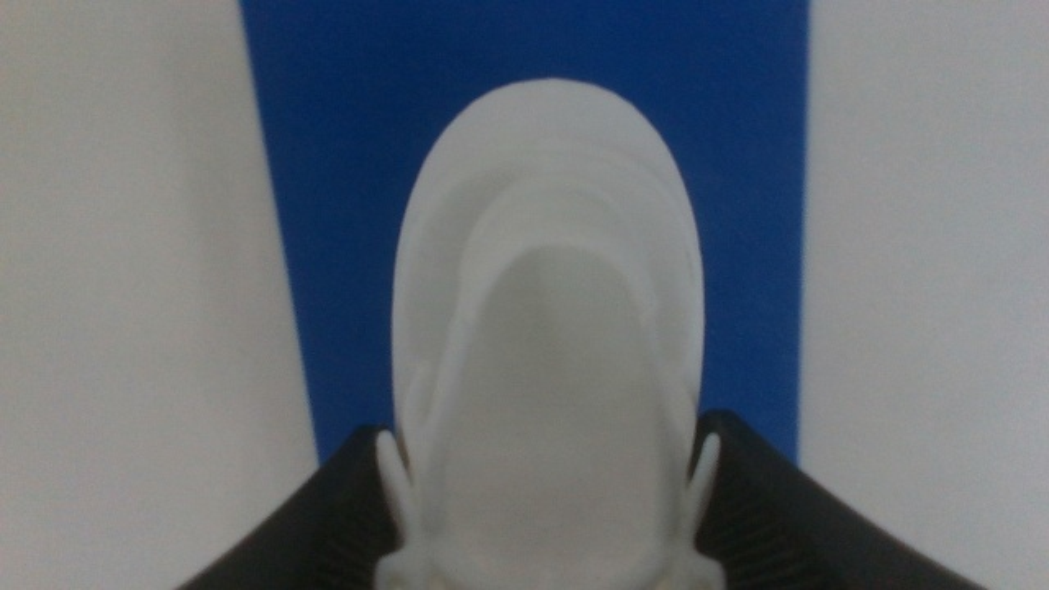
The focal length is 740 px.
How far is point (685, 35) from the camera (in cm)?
14.6
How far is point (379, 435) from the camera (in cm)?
11.3
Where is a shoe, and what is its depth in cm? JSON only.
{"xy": [544, 499], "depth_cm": 13.9}
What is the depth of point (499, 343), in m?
0.14
